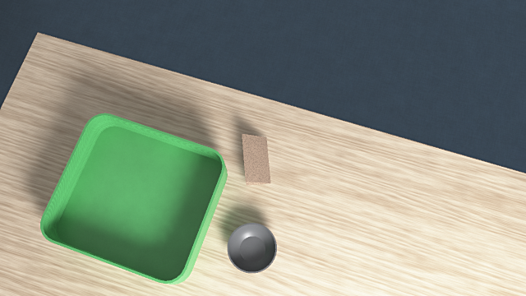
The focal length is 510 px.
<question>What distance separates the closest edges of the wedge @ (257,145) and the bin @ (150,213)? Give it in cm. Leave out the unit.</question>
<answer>3.8</answer>
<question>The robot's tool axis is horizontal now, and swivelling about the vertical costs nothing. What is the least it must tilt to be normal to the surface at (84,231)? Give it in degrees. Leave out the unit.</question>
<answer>90</answer>
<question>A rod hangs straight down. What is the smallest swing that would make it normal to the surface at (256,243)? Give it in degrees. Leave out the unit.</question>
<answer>0</answer>
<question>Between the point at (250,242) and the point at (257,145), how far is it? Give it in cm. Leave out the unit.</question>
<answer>20.2</answer>
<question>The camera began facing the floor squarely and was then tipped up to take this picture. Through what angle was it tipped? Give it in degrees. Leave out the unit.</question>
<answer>16</answer>
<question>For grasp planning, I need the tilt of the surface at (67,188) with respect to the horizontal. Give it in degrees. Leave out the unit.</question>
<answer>90</answer>
